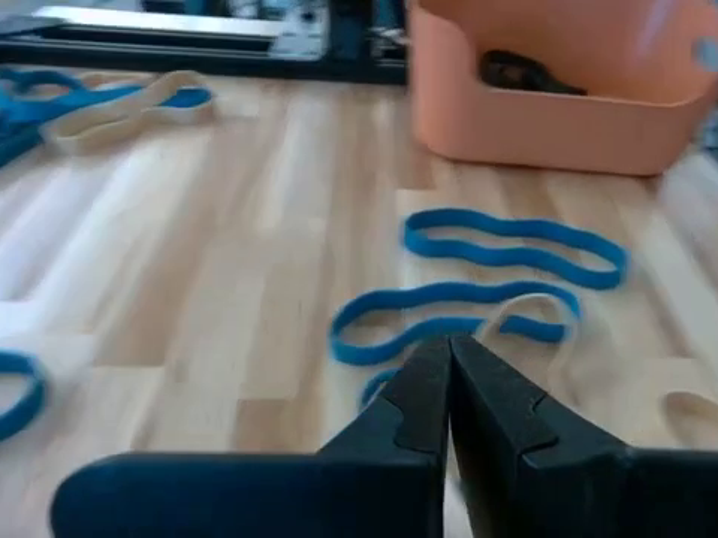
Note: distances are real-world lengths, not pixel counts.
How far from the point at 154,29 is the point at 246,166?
0.972 feet

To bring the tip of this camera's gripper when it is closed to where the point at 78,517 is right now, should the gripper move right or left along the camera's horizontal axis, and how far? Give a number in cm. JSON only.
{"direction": "left", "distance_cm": 4.2}

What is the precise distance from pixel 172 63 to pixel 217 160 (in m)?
0.193

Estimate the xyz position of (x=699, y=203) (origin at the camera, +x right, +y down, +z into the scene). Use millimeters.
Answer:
(293, -56, 388)

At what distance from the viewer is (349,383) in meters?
0.262

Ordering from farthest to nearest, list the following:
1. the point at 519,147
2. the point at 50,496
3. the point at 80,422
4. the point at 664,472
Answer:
the point at 519,147 → the point at 80,422 → the point at 50,496 → the point at 664,472

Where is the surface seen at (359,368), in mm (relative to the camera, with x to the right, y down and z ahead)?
(1, 55, 269)

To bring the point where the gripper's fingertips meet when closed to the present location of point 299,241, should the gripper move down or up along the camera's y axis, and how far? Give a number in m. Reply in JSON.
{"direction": "up", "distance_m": 0.039}

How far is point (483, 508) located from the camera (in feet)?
0.242

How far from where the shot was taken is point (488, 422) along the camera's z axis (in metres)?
0.070

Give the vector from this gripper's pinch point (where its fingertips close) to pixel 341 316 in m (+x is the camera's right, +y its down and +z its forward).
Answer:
(-0.030, 0.007, 0.173)

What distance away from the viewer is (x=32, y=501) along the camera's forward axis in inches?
8.65

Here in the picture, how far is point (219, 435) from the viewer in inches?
9.48

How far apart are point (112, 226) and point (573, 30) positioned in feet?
1.507

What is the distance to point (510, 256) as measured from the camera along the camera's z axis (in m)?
0.327

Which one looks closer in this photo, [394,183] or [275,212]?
[275,212]

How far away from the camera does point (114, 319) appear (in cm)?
29.4

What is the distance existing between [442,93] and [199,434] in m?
0.293

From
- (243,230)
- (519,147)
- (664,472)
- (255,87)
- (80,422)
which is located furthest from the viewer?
(255,87)

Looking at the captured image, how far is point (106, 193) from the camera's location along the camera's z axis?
1.258 ft

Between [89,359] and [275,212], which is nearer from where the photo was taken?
[89,359]

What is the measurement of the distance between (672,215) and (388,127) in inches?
10.41

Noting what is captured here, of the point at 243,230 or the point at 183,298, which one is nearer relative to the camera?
the point at 183,298

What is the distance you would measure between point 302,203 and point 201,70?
0.863 ft

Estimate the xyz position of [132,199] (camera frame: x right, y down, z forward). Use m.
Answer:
(-0.167, -0.052, 0.378)

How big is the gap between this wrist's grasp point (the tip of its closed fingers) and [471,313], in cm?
19.5

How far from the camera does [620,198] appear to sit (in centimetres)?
39.1
